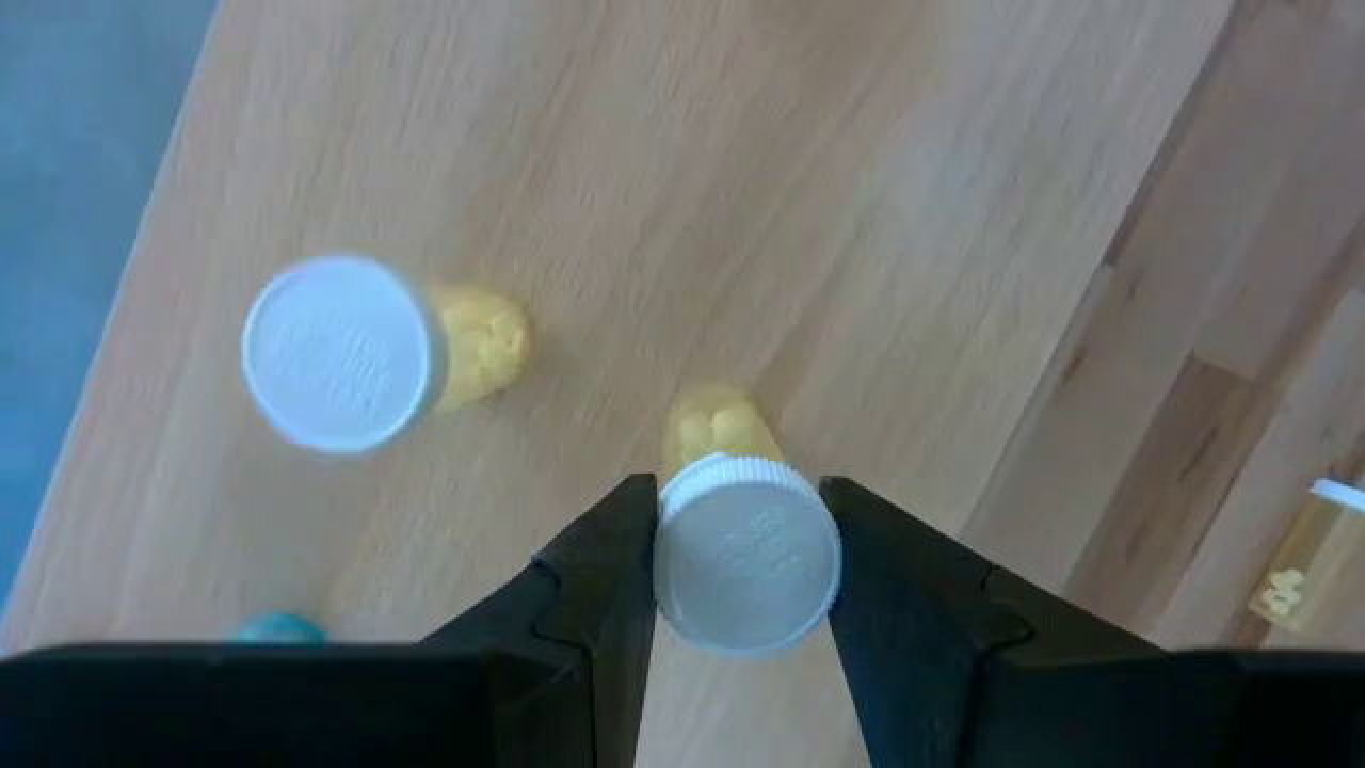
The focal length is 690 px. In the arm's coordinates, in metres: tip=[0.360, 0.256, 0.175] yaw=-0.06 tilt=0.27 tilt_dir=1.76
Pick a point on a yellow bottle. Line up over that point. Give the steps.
Yellow bottle: pixel (736, 545)
Spot straight below the gripper: (751, 510)
Gap right in the picture ≈ -0.002 m
Gap up in the picture ≈ 0.001 m
Picture right, in the arm's axes = (cos(yaw), sin(yaw)) = (cos(-0.06), sin(-0.06)) = (0.998, -0.060)
Picture up, in the arm's axes = (-sin(yaw), cos(yaw)) = (0.060, 0.998)
Move = gap right × picture right + gap up × picture up = -0.002 × (0.998, -0.060) + 0.001 × (0.060, 0.998) = (-0.002, 0.001) m
New position = tip + move = (0.360, 0.256) + (-0.002, 0.001) = (0.358, 0.257) m
Distance to move = √((-0.002)² + 0.001²) = 0.002 m
Lined up to begin with (within 0.02 m)? 0.002 < 0.02, so yes
